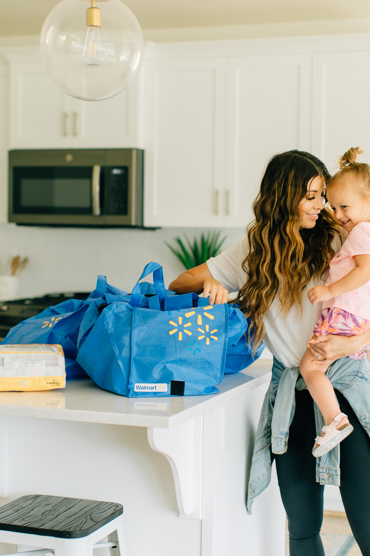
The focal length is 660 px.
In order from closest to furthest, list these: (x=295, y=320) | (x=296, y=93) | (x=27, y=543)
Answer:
(x=27, y=543) < (x=295, y=320) < (x=296, y=93)

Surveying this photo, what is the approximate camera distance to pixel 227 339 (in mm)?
1612

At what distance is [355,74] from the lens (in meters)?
3.31

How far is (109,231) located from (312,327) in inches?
98.8

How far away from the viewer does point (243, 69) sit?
3.46 m

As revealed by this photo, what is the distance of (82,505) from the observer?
157 centimetres

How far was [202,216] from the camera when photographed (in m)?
3.57

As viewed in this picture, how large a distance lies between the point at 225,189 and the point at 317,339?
6.59 ft

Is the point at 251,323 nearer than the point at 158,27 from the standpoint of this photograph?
Yes

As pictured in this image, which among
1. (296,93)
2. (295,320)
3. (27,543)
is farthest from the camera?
(296,93)

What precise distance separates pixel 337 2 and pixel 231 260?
222cm

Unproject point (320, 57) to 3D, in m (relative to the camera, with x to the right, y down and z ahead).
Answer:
(0.69, -1.13, 3.35)

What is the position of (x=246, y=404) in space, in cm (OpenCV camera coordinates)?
(17, 35, 184)

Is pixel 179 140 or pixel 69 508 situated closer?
pixel 69 508

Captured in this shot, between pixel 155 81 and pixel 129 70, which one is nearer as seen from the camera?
pixel 129 70

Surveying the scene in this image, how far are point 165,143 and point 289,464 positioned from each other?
2.29 metres

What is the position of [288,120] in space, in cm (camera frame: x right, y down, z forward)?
(54, -82, 343)

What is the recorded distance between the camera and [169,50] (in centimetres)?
357

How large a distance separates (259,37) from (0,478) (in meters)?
2.94

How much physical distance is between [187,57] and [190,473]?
259cm

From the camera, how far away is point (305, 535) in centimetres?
172

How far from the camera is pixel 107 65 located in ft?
4.77

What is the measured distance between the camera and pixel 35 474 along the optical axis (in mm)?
1744
